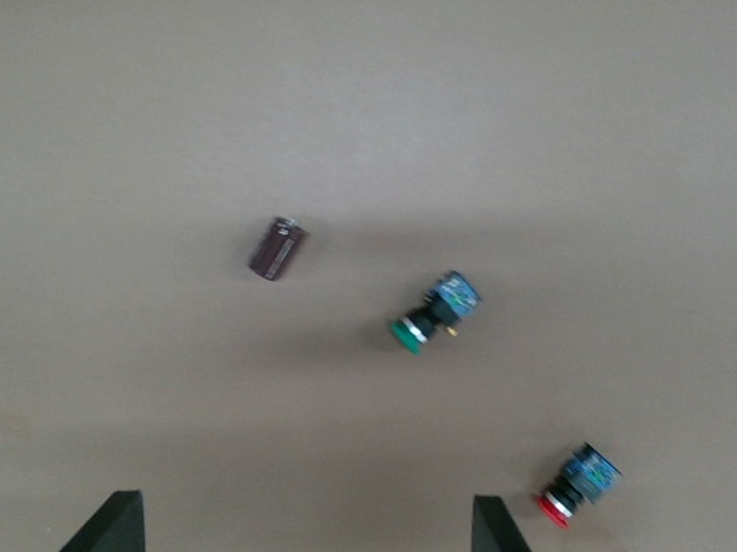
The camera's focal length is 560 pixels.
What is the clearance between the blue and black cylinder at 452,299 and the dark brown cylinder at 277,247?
0.105 meters.
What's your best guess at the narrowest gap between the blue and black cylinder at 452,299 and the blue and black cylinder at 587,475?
0.175 meters.
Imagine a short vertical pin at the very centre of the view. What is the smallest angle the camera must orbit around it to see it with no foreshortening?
80°.
